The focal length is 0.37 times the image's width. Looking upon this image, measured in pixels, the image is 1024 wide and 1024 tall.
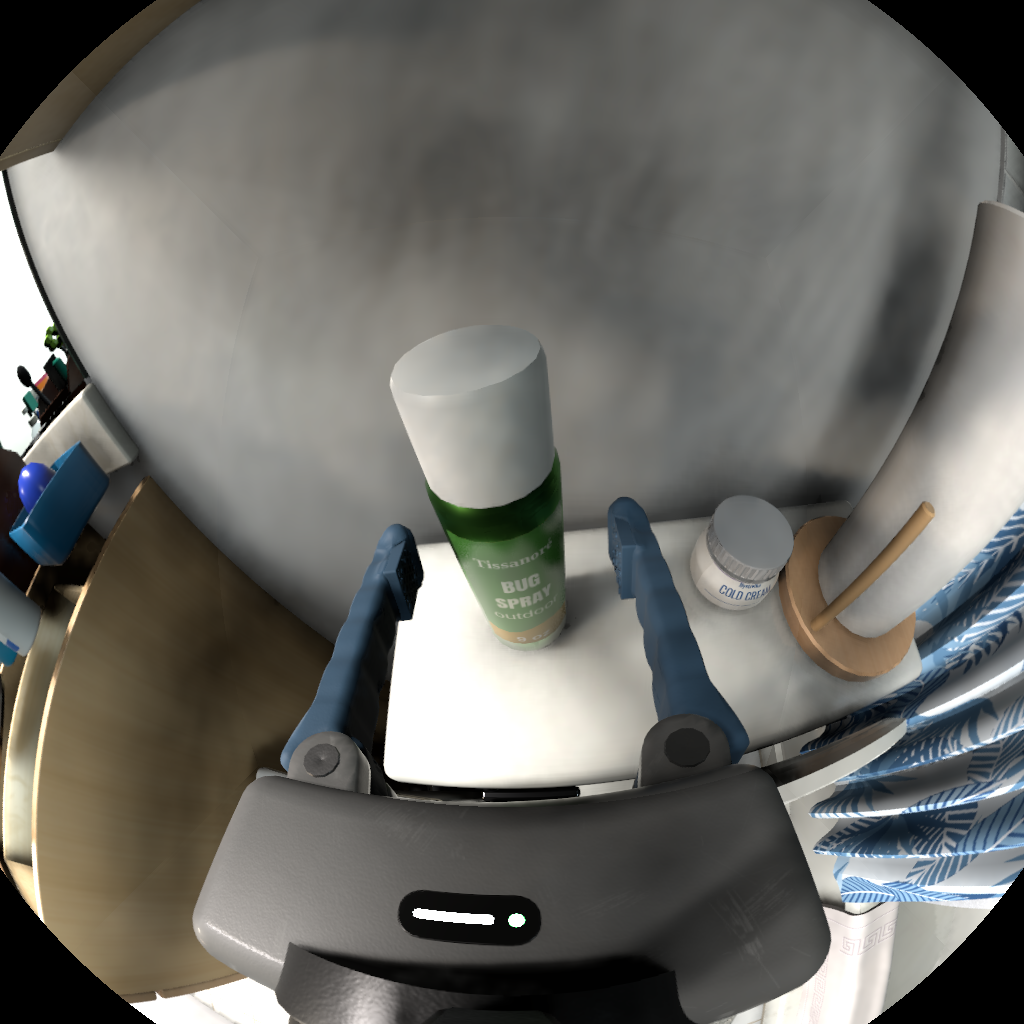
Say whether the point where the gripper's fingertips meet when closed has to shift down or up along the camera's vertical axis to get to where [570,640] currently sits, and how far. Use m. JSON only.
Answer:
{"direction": "down", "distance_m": 0.074}

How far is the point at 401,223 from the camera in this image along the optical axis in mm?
139

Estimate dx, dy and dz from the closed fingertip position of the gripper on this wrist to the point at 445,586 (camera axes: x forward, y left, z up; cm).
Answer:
(11.3, 5.2, -4.4)

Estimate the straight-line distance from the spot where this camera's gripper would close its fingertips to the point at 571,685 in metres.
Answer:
0.118

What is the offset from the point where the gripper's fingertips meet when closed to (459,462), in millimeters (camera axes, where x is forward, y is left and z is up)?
(-61, 16, 30)

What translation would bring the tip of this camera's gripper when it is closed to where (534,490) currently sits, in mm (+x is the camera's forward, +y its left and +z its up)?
(-41, -8, 22)

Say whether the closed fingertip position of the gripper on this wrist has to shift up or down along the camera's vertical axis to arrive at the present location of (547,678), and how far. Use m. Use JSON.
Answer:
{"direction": "down", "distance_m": 0.096}

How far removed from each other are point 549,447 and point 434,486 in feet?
0.143

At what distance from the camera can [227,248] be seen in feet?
0.423

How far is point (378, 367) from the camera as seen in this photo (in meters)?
0.203

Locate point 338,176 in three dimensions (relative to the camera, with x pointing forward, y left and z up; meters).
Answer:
(0.114, 0.083, 0.160)

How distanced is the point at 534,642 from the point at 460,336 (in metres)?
0.186

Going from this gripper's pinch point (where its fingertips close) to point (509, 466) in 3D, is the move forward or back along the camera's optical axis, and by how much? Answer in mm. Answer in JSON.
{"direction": "back", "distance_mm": 57}

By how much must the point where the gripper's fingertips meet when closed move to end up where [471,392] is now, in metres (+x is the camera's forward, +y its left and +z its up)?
(-0.079, 0.011, 0.047)

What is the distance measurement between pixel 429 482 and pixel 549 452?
0.045m

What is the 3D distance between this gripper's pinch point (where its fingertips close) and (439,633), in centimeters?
12.7

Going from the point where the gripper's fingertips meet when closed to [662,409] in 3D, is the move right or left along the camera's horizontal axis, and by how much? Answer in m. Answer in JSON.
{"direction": "right", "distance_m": 0.099}

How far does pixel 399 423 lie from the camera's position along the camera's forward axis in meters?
0.236

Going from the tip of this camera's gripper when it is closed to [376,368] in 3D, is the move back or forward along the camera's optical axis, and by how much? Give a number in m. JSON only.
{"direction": "forward", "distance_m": 0.027}

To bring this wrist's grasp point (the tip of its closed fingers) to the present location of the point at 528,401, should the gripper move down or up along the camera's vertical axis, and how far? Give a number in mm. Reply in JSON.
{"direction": "up", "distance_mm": 47}
